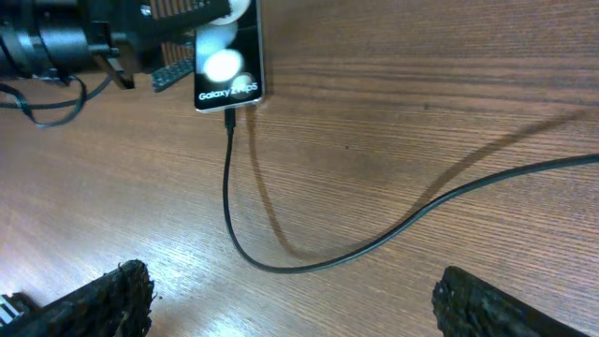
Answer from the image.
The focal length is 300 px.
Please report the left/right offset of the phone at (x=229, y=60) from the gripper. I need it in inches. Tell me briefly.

Roughly 2.6 inches to the left for the phone at (x=229, y=60).

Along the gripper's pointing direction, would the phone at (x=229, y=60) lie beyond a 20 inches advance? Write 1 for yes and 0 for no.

0

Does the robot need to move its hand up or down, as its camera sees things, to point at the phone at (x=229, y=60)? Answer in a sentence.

Go up.

